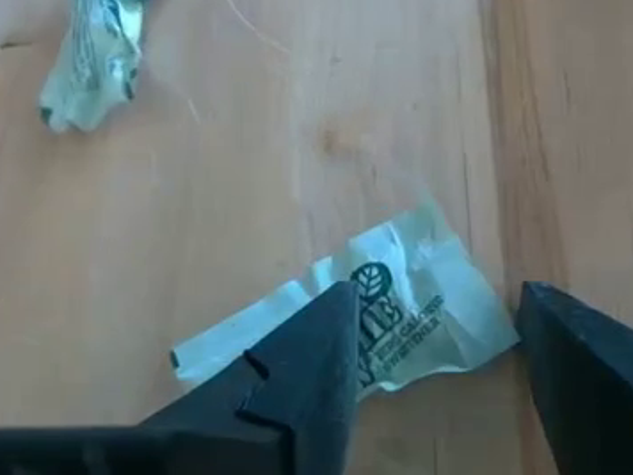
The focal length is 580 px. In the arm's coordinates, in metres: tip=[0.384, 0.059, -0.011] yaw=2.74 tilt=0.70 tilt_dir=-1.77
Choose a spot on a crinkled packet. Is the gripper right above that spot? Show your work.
Crinkled packet: at (434, 324)
Spot straight below the gripper: (454, 312)
Error right in the image ≈ -0.004 m
Error up in the image ≈ -0.003 m
Image right, in the arm's axes = (cos(yaw), sin(yaw)) = (cos(2.74), sin(2.74)) = (-0.920, 0.391)
Image up, in the arm's axes = (-sin(yaw), cos(yaw)) = (-0.391, -0.920)
Move = error right × image right + error up × image up = -0.004 × (-0.920, 0.391) + (-0.003) × (-0.391, -0.920) = (0.005, 0.001) m
Goal = tip + move = (0.384, 0.059) + (0.005, 0.001) = (0.389, 0.060) m
Distance to move = √(0.005² + 0.001²) = 0.005 m
Lined up (within 0.02 m)? 0.005 < 0.02, so yes
